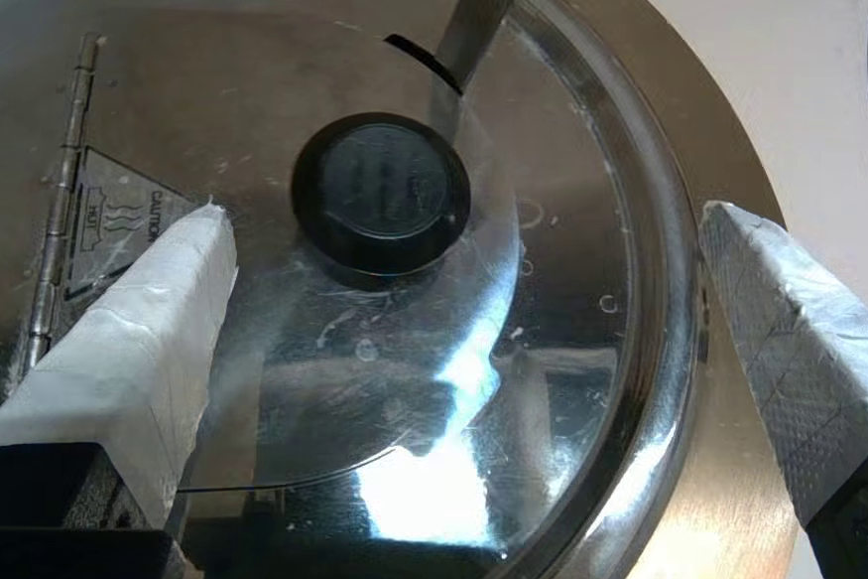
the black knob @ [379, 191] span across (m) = 0.045
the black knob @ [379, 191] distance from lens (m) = 0.162
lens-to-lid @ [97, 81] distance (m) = 0.191
